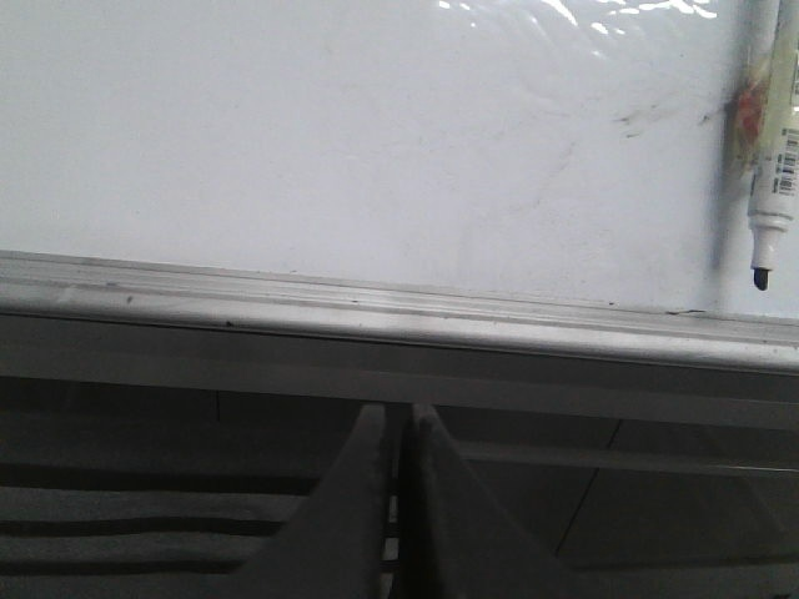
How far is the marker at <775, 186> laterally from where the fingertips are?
Best guess: 13.5 centimeters to the right.
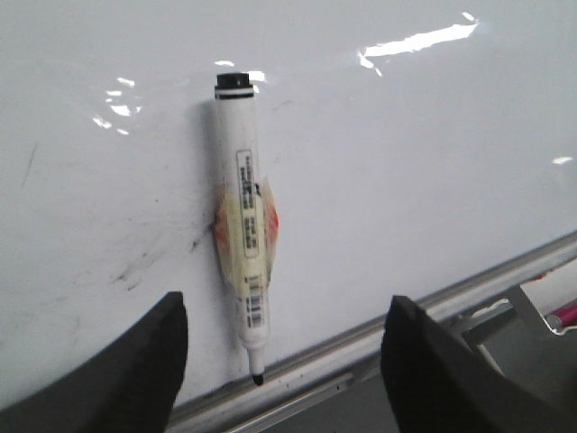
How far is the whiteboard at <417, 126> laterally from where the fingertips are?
Best guess: 7.2 centimeters to the right.
